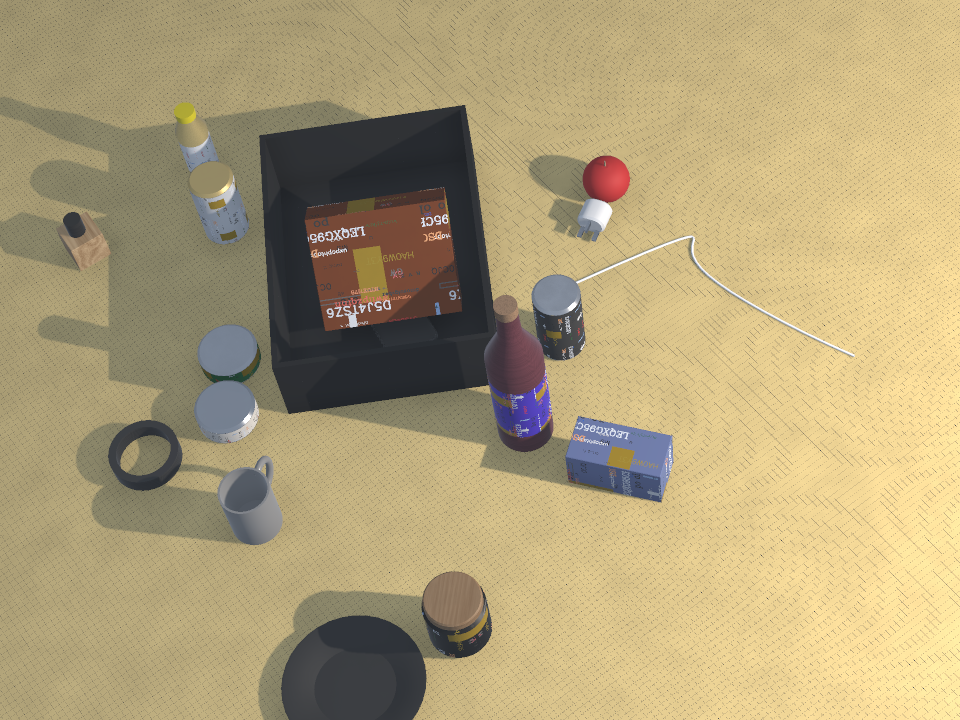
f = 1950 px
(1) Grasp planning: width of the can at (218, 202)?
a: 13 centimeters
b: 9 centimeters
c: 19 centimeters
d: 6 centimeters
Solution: d
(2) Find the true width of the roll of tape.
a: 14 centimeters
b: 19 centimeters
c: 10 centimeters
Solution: c
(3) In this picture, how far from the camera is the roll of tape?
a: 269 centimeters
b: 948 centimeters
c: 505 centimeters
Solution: a
